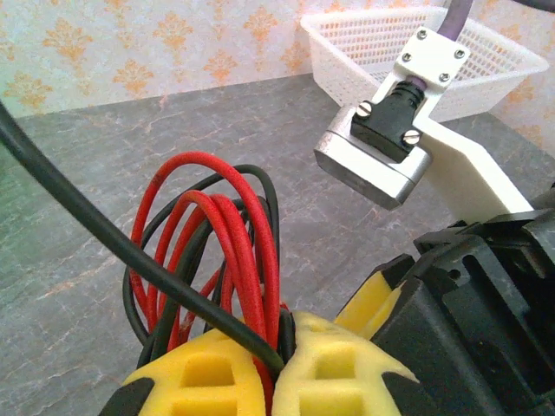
what's the real distance point [62, 291] to point [436, 201]
Answer: Looks like 45.4 cm.
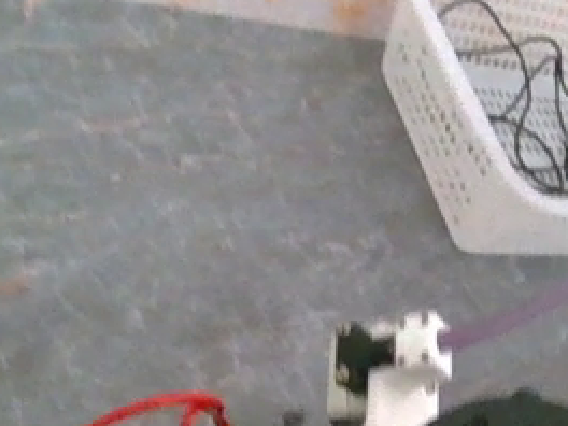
what's the real distance point [93, 282] to point [504, 267]
Answer: Looks like 31.3 cm.
